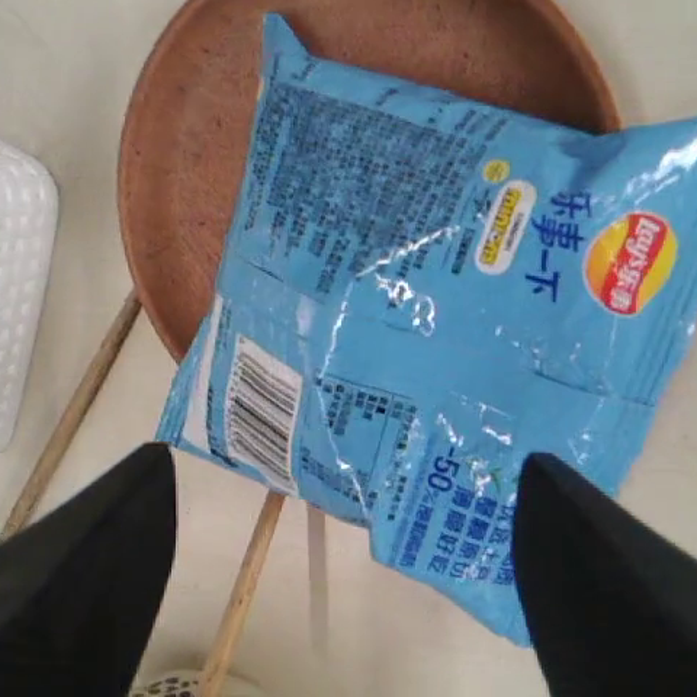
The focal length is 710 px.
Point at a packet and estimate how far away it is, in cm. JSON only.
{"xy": [461, 282], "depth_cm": 15.5}
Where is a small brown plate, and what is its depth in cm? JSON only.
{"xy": [514, 54], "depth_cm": 17.8}
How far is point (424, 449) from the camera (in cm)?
16.2
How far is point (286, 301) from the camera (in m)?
0.171
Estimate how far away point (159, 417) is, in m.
0.253
